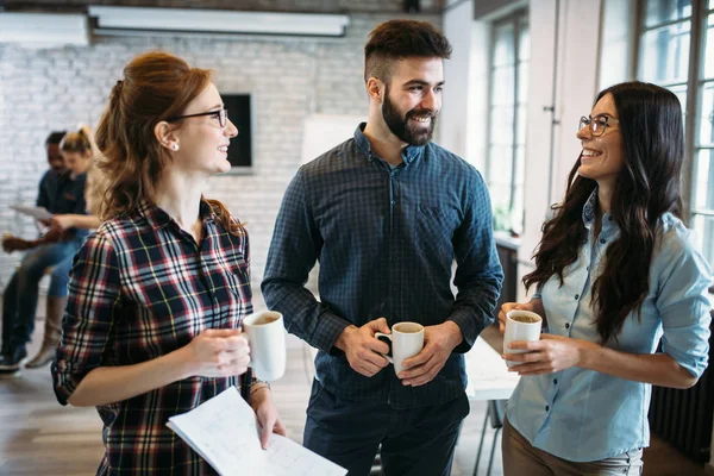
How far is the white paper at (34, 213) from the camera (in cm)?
367.8
